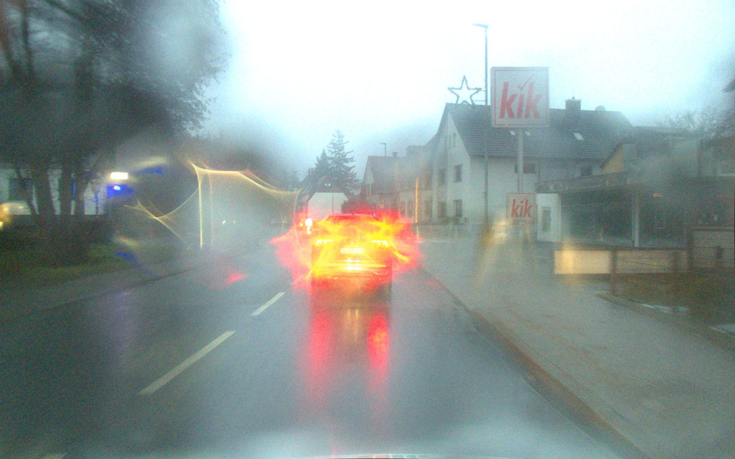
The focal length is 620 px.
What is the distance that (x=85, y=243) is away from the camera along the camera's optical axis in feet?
78.0

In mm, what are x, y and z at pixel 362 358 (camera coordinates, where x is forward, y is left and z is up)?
(12709, 225, -2613)

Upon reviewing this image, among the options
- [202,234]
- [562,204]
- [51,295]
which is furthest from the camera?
[202,234]

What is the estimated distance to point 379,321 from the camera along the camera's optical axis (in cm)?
1283

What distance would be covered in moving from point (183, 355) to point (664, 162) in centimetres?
2469

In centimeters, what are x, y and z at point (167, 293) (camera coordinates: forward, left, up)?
(1292, 432, -136)

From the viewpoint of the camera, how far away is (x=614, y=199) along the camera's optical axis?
38.9 metres

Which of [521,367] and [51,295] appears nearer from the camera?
[521,367]

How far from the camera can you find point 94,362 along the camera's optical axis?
22.1 feet

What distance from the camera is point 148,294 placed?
12899 mm

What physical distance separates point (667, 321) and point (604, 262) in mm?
7294

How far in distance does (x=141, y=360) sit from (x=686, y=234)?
46.8 ft

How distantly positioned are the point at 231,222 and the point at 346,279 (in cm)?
5357

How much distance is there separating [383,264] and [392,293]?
597 mm

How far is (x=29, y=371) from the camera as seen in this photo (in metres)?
6.14

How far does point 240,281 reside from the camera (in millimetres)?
14781

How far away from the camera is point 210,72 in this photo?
1308cm

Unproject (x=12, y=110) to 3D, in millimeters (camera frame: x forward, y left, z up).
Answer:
(11575, 6752, 2054)

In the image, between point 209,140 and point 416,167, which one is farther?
point 416,167

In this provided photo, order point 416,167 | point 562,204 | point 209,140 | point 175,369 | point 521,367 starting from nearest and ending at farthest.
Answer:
point 175,369
point 521,367
point 209,140
point 562,204
point 416,167

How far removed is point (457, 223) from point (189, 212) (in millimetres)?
23673

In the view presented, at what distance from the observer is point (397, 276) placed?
12836mm

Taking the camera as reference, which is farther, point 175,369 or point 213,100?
point 213,100
